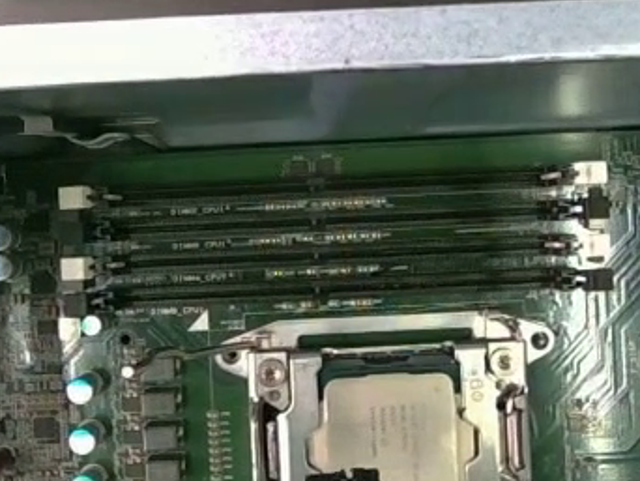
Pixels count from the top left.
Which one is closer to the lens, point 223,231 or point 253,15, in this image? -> Point 253,15
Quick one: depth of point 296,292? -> About 22.7 centimeters
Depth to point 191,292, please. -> About 22.6 centimeters
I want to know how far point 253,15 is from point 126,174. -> About 15.6 centimeters
